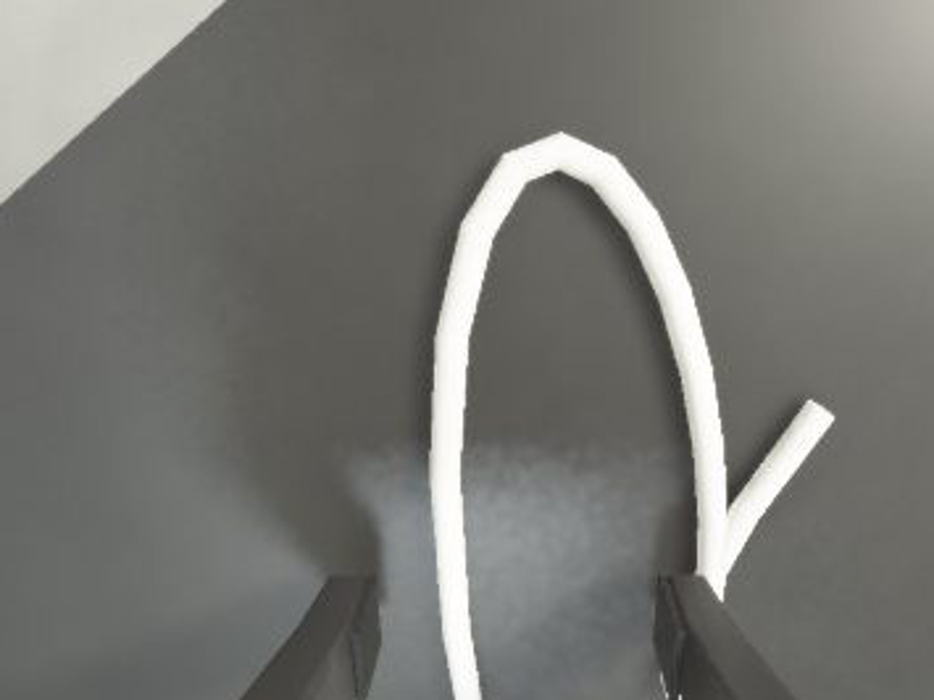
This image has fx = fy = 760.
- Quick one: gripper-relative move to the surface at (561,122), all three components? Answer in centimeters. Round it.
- 1 cm to the right, 9 cm up and 1 cm forward.
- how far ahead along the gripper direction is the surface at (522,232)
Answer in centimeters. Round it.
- 1 cm.
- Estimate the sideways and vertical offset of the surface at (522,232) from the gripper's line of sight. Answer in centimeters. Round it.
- 0 cm to the right and 7 cm up.
